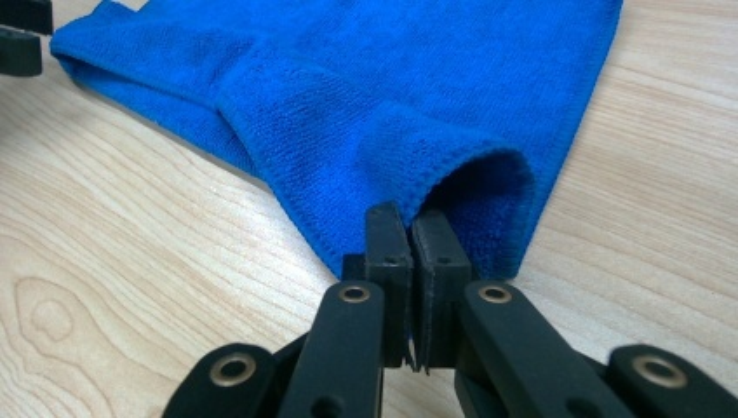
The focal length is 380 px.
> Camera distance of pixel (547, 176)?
approx. 0.142 m
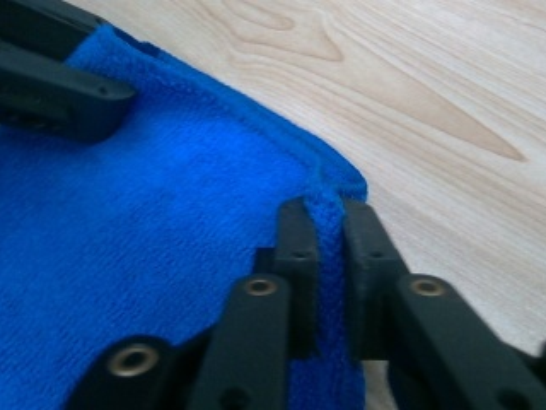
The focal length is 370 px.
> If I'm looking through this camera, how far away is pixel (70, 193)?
approx. 0.106 m
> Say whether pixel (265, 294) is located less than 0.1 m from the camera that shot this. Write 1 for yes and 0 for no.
1
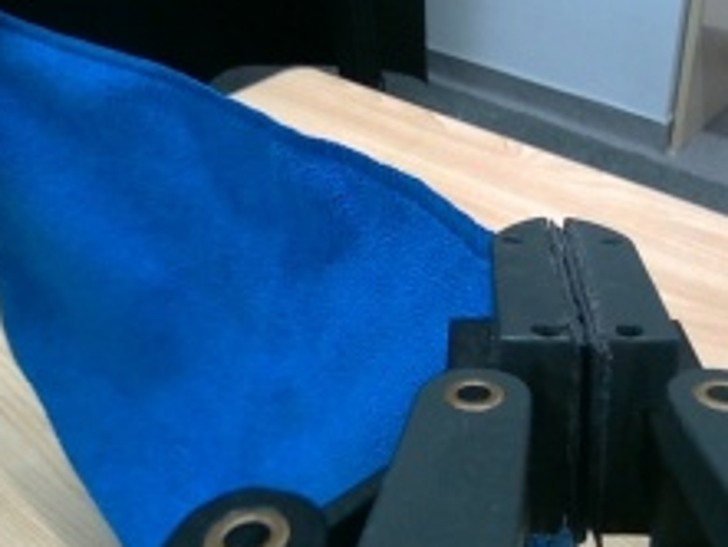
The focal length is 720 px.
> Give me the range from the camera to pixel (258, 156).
approx. 0.237 m
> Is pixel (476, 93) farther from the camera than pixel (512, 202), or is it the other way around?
pixel (476, 93)
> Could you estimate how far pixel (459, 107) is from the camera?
approx. 1.907 m
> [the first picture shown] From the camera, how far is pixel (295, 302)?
approx. 0.138 m
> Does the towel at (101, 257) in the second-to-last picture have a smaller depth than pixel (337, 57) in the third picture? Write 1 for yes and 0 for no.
1
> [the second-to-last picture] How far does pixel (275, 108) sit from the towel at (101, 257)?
approx. 0.076 m
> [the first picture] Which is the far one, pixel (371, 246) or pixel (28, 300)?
pixel (28, 300)
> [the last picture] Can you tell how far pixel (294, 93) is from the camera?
approx. 0.725 m
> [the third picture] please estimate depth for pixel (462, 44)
approx. 1.951 m
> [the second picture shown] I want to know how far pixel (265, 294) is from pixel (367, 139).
approx. 0.080 m
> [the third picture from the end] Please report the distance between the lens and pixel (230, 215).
approx. 0.164 m
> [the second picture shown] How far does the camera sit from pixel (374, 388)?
approx. 0.085 m
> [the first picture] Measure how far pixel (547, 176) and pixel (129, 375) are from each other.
approx. 0.169 m
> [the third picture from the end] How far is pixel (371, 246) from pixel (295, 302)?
approx. 0.066 m
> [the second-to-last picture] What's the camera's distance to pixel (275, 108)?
approx. 0.134 m
